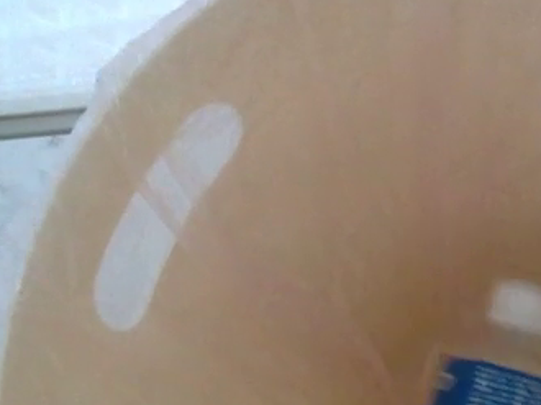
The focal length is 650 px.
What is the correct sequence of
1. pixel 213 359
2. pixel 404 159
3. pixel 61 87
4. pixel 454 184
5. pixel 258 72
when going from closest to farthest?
pixel 258 72 < pixel 213 359 < pixel 404 159 < pixel 454 184 < pixel 61 87

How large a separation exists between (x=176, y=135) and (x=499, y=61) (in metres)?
0.133

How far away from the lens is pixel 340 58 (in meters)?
0.250

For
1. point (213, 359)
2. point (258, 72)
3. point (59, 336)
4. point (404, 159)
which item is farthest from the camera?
point (404, 159)

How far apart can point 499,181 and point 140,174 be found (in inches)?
7.30

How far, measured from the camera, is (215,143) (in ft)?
0.801

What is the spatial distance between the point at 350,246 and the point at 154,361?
0.124 meters

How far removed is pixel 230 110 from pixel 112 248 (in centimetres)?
6.5

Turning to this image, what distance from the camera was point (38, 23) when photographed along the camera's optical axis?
0.596m

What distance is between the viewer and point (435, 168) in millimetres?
311

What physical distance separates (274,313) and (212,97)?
0.360 feet

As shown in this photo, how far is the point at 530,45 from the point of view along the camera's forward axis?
0.248 m

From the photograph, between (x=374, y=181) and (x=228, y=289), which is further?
(x=374, y=181)

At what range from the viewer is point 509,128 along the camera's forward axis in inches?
11.36

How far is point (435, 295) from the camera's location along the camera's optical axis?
14.54 inches

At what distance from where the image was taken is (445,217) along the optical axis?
1.121ft

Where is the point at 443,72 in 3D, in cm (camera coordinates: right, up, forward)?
(7.2, 5.4, 26.6)

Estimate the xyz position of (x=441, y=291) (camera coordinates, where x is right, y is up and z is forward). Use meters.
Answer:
(0.101, -0.052, 0.369)

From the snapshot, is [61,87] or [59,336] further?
[61,87]

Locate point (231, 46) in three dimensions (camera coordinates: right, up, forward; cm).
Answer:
(-1.2, 5.3, 22.9)

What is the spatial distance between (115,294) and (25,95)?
547 millimetres

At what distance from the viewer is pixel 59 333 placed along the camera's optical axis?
0.655ft
